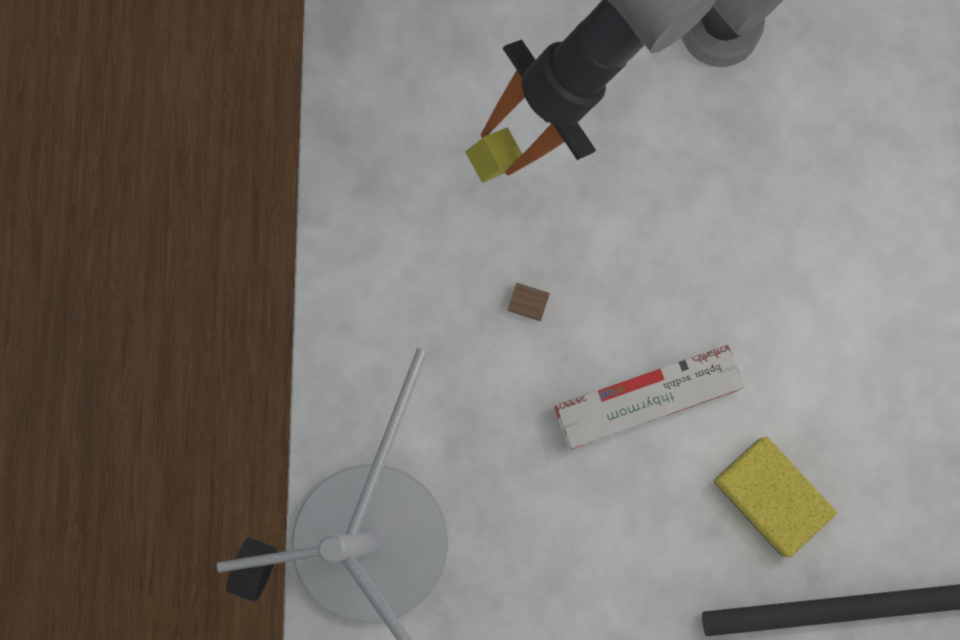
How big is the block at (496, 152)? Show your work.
True span ~ 4.5 cm
Endpoints: (473, 166), (515, 142)
Apparent span = sqrt((515 - 473)**2 + (166 - 142)**2) = 48 px
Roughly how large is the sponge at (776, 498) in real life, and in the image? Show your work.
True span ~ 10.6 cm
Endpoints: (738, 457), (811, 536)
Apparent span = sqrt((811 - 738)**2 + (536 - 457)**2) = 108 px
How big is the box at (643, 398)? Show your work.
True span ~ 19.0 cm
Endpoints: (561, 428), (736, 366)
Apparent span = sqrt((736 - 561)**2 + (428 - 366)**2) = 186 px
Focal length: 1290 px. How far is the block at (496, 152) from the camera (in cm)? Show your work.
Depth = focal length * true span / apparent span = 1290 * 4.5 / 48 = 120.9 cm
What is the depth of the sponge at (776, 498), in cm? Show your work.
Depth = focal length * true span / apparent span = 1290 * 10.6 / 108 = 126.6 cm
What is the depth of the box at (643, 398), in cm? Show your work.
Depth = focal length * true span / apparent span = 1290 * 19.0 / 186 = 131.8 cm
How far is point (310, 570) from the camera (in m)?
1.302
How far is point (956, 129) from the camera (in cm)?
138.6
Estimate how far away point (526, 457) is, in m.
1.333
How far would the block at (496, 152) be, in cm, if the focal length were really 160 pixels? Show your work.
Depth = focal length * true span / apparent span = 160 * 4.5 / 48 = 15.0 cm
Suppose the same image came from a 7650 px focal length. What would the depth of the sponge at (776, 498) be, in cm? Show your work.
Depth = focal length * true span / apparent span = 7650 * 10.6 / 108 = 750.8 cm
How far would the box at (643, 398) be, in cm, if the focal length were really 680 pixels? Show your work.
Depth = focal length * true span / apparent span = 680 * 19.0 / 186 = 69.5 cm
